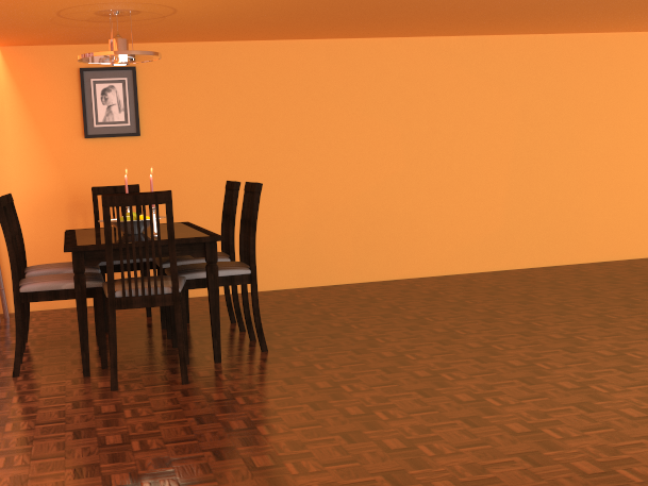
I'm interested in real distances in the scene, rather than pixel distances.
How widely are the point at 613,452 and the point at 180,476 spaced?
1260mm

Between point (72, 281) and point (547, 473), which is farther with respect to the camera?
point (72, 281)

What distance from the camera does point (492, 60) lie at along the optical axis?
6850 mm

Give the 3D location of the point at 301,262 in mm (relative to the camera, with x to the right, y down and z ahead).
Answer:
(-157, 134, 6587)

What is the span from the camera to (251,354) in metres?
4.41

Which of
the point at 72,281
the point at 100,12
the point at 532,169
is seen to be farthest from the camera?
the point at 532,169

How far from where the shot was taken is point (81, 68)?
19.9 ft

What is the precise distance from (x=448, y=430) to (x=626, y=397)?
2.39ft

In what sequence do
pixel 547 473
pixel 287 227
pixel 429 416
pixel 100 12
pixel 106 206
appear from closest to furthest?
pixel 547 473 → pixel 429 416 → pixel 106 206 → pixel 100 12 → pixel 287 227

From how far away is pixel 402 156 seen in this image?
22.1 ft

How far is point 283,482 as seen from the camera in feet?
8.67

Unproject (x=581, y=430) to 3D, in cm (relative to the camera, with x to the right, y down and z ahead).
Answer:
(81, 59, 300)

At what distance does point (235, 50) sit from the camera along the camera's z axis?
250 inches

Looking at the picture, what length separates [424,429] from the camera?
309cm

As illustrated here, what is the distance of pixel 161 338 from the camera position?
16.2 ft

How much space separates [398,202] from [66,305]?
2.40 metres

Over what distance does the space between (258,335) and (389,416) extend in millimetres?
1316

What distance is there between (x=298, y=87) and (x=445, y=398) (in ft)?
11.5

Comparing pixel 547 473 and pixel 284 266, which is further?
pixel 284 266

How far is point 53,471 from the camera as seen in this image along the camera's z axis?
9.28ft

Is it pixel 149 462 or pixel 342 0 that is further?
pixel 342 0

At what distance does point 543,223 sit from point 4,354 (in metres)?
4.06

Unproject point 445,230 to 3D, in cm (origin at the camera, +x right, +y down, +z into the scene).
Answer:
(88, -9, 685)
